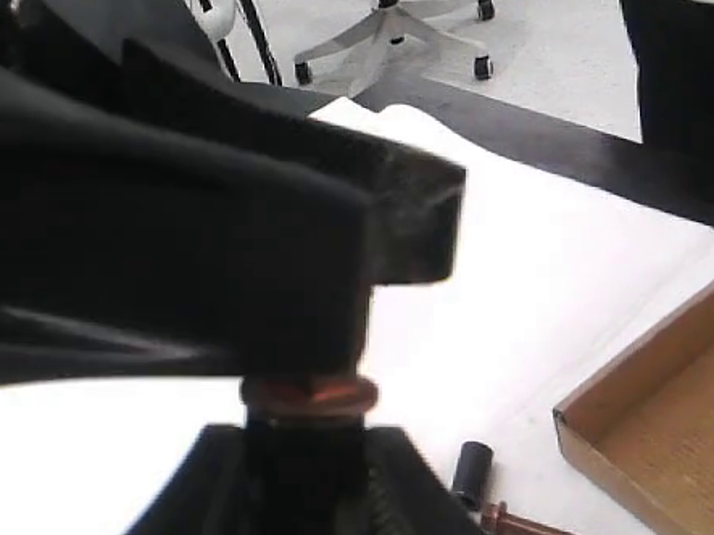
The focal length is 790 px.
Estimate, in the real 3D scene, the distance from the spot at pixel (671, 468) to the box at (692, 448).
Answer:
0.6 in
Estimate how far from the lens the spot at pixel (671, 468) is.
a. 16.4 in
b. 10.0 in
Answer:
a
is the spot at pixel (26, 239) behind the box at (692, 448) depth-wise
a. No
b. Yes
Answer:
a
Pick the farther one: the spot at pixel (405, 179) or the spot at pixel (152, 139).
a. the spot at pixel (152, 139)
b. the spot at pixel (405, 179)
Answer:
b
